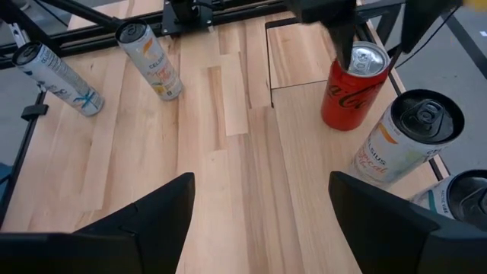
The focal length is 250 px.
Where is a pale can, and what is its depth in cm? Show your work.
Pixel: (420, 125)
Endpoints: (381, 117), (425, 161)
Size in the image = sqrt((425 - 381)^2 + (161 - 117)^2) = 62 px
Physical size ≈ 5.4 cm
Depth = focal length * physical size / size in the image = 250 * 5.4 / 62 = 21.8 cm
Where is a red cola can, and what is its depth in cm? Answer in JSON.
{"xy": [354, 84], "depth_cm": 28.7}
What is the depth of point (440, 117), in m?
0.21
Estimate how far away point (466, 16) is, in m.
1.56
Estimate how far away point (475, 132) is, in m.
1.22
